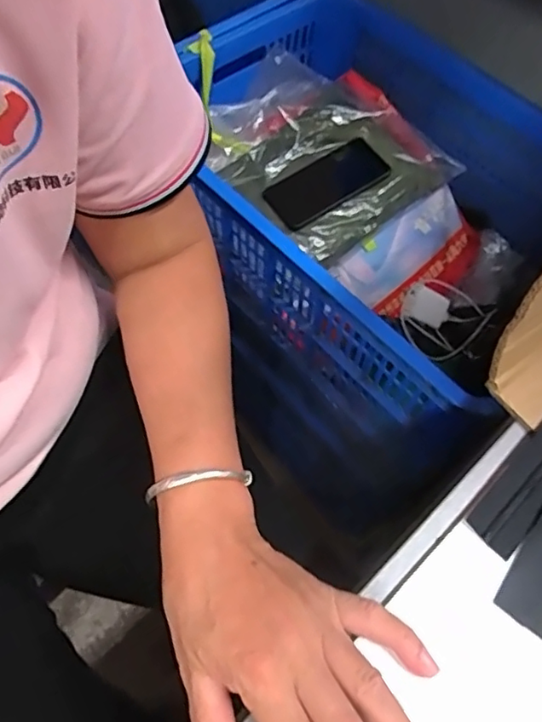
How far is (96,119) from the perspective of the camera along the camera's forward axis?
0.906ft

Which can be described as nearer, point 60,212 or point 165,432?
point 60,212

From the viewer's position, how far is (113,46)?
0.849 feet

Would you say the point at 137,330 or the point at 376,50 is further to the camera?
the point at 376,50

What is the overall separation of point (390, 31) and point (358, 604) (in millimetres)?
812

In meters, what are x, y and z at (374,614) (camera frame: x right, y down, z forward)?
(0.053, 0.130, 0.295)

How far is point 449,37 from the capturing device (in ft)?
2.551

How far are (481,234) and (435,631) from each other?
2.258 feet

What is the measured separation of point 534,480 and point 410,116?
0.695 m

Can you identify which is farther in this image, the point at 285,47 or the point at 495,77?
the point at 285,47

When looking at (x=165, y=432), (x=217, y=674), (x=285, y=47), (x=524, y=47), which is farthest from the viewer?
(x=285, y=47)

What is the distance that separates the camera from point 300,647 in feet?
0.907

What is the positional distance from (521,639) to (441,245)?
627mm

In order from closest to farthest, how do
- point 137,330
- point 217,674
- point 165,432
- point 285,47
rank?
point 217,674, point 165,432, point 137,330, point 285,47

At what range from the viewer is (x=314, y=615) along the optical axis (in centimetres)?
29.3

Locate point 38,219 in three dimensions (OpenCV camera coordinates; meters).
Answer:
(-0.114, -0.070, 0.283)

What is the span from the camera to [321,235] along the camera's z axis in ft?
2.539

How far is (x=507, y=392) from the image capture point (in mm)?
371

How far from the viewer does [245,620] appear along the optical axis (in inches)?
11.10

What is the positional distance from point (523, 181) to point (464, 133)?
0.371ft

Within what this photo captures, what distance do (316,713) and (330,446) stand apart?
561mm

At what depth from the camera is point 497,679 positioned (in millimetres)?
292

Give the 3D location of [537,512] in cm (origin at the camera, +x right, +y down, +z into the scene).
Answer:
(15.4, 8.8, 33.4)
